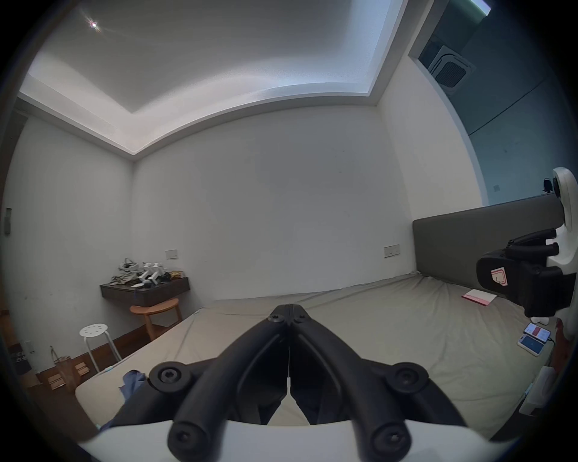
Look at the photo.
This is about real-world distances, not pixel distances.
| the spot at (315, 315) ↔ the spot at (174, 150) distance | 2.25 m |
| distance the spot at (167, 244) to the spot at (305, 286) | 1.51 m |
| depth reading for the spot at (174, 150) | 1.61 m |
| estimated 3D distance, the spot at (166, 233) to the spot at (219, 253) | 0.71 m |
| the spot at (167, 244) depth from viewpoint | 1.56 m |
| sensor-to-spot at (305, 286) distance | 1.44 m |
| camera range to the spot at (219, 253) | 1.51 m |
